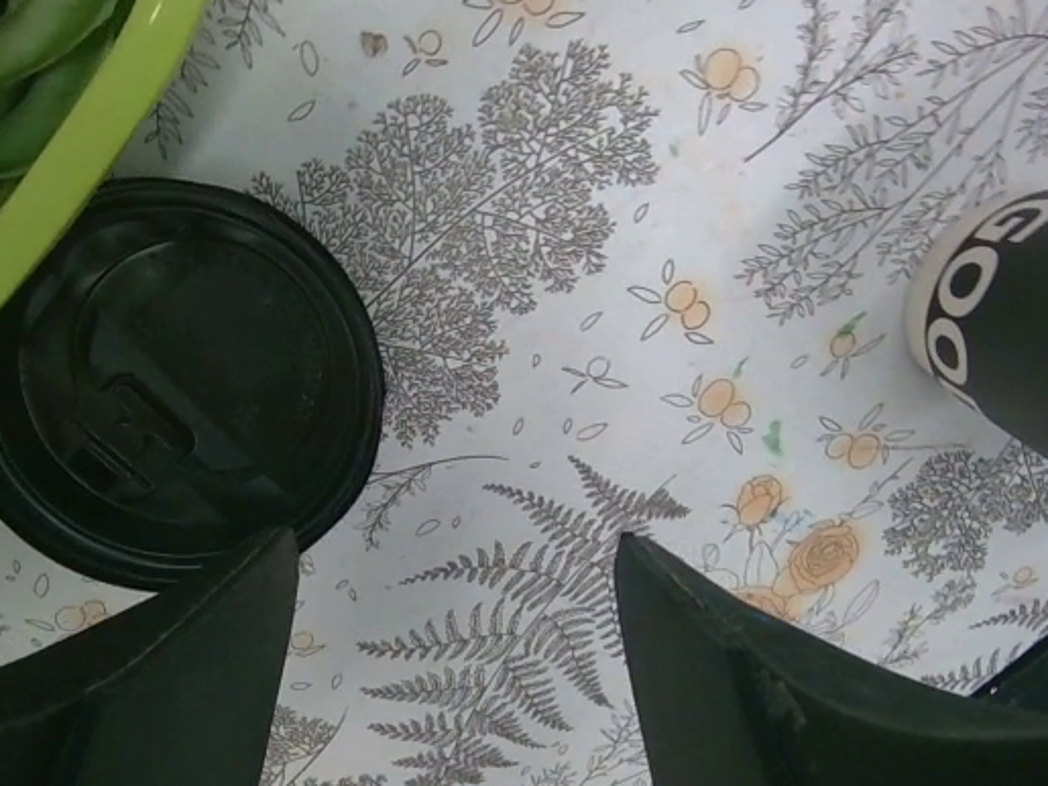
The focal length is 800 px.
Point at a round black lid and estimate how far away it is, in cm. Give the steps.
Position in the image: (173, 396)
Edge pixels: (51, 556), (314, 240)
Size in pixels = √((314 - 51)² + (556 - 240)²) = 411 px
Physical size ≈ 9.3 cm
Depth = focal length × physical size / size in pixels = 800 × 9.3 / 411 = 18.1 cm
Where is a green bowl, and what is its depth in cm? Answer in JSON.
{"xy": [1, 227], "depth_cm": 12.4}
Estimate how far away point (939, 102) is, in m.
0.221
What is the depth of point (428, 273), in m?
0.219
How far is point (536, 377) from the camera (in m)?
0.238
